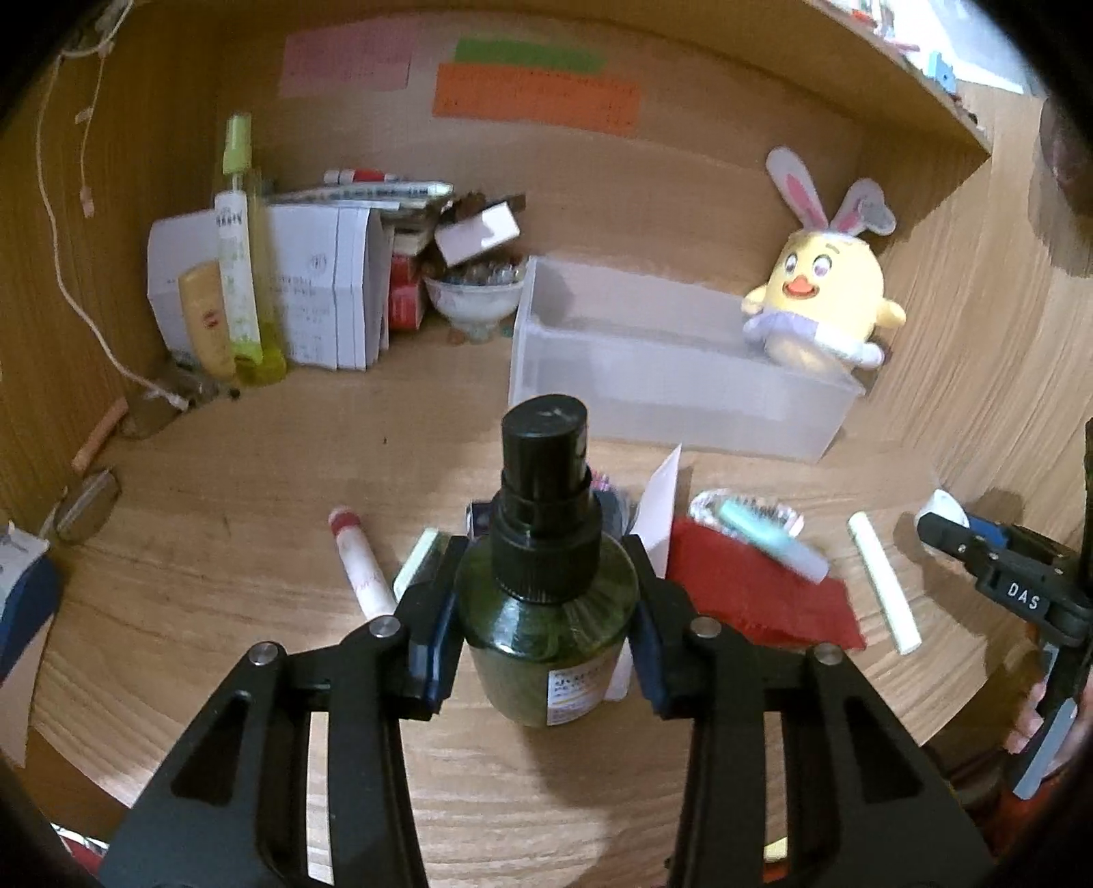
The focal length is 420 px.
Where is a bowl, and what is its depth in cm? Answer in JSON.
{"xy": [472, 309], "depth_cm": 34.8}
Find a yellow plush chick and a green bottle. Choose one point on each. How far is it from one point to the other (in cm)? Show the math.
Yellow plush chick: at (828, 279), depth: about 34.8 cm
Green bottle: at (548, 590), depth: about 7.8 cm
Difference across the image: about 36.2 cm
Depth difference = 34.8 - 7.8 = 27.0 cm
Total distance = sqrt(difference across the image^2 + depth difference^2) = sqrt(36.2^2 + 27.0^2) = 45.2 cm
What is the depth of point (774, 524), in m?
0.200
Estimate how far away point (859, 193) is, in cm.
34.2
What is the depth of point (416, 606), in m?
0.084
